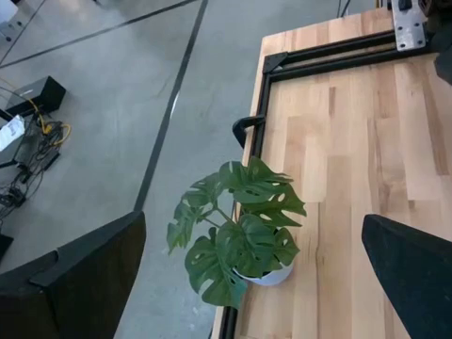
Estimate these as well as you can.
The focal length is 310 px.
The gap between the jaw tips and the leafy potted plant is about 10.2 inches.
